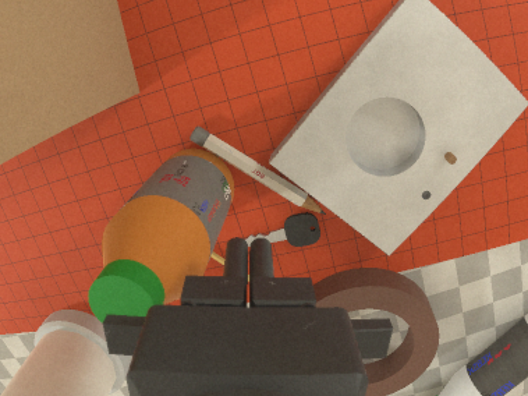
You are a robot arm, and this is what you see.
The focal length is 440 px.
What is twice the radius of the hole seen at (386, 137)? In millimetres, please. 49 millimetres.
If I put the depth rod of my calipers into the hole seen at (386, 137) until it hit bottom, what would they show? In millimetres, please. 14 millimetres.
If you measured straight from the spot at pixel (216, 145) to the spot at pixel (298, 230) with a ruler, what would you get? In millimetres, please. 80 millimetres.
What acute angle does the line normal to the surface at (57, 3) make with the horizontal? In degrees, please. 0°.
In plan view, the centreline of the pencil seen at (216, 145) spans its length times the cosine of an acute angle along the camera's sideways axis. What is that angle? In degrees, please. 32°.
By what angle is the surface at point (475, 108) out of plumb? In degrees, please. 90°.
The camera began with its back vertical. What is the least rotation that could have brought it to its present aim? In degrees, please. 67°.
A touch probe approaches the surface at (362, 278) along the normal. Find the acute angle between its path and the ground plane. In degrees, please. 0°.
